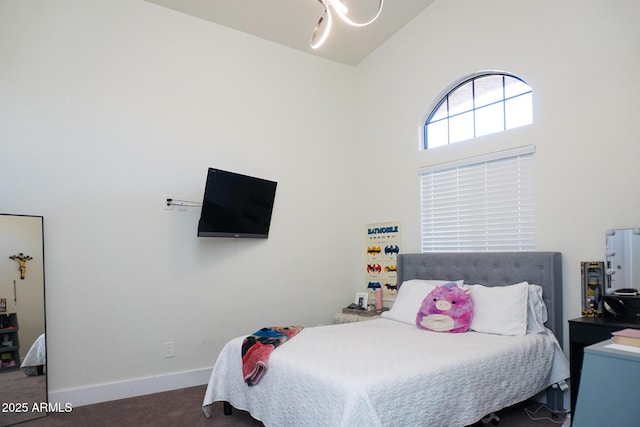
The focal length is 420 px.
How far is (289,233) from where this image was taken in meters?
4.36

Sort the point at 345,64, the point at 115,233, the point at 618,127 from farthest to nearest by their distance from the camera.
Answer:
the point at 345,64 → the point at 115,233 → the point at 618,127

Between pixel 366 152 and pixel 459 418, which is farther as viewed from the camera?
pixel 366 152

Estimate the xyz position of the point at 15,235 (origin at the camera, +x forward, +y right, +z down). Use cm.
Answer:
(298, -219, 16)

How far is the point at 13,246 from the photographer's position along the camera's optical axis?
9.71 feet

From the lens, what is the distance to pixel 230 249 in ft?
13.0

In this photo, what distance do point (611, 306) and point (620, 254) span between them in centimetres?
34

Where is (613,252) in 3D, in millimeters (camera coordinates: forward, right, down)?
(2689, 1900, 252)

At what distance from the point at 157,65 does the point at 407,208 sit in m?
2.70

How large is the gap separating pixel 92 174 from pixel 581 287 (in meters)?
3.74

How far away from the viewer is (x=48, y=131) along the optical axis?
126 inches

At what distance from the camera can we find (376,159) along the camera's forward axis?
4.63 metres

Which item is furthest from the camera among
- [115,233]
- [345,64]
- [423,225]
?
[345,64]

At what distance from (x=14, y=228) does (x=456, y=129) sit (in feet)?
12.2

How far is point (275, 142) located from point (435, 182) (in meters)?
1.67

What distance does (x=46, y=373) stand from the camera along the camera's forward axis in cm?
304

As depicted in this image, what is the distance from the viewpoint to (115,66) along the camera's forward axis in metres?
3.49

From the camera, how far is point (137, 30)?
3.59 metres

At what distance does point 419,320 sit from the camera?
3195mm

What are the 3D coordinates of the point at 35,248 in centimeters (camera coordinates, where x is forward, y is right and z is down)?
(306, -209, 26)

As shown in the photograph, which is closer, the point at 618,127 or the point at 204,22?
the point at 618,127

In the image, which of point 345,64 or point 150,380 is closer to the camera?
point 150,380

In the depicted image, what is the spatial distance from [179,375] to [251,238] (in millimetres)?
1364
